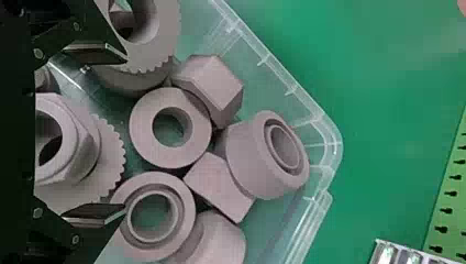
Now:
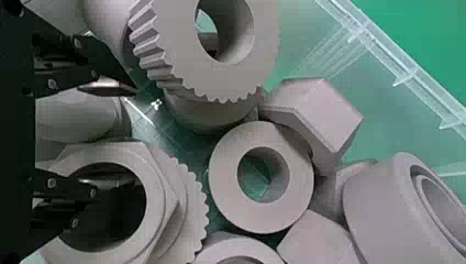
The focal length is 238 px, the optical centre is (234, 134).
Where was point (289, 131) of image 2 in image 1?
[192, 95]
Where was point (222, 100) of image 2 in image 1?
[134, 71]
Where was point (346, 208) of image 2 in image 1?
[227, 147]
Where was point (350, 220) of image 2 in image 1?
[228, 155]
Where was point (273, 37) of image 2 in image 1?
[175, 23]
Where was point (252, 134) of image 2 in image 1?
[163, 97]
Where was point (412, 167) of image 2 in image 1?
[269, 120]
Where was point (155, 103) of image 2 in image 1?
[82, 69]
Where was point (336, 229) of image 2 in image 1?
[221, 162]
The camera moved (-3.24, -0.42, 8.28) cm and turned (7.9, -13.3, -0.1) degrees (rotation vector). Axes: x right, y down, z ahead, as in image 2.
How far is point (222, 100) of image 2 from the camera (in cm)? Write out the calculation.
Same point in image 1: (134, 71)
Lens distortion: small
Without the rotation = (134, 71) rotated by (-7.9, 13.3, 0.1) degrees = (196, 108)
Disparity in x = 196 − 222 = -26 px
Pixels from centre = 196 − 234 = -38 px
Depth = (focal length × move right − pixels from centre × move ahead) / disparity = (238 × (-3.24) − (-38) × 8.28) / (-26) = (-771.12 − (-314.64)) / (-26) = -456.48 / (-26) = 17.6 cm
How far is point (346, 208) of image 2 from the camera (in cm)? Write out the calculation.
Same point in image 1: (227, 147)
Lens distortion: small
Without the rotation = (227, 147) rotated by (-7.9, 13.3, 0.1) degrees = (283, 181)
Disparity in x = 283 − 346 = -63 px
Pixels from centre = 283 − 234 = 49 px
Depth = (focal length × move right − pixels from centre × move ahead) / disparity = (238 × (-3.24) − 49 × 8.28) / (-63) = (-771.12 − 405.72) / (-63) = -1176.84 / (-63) = 18.7 cm
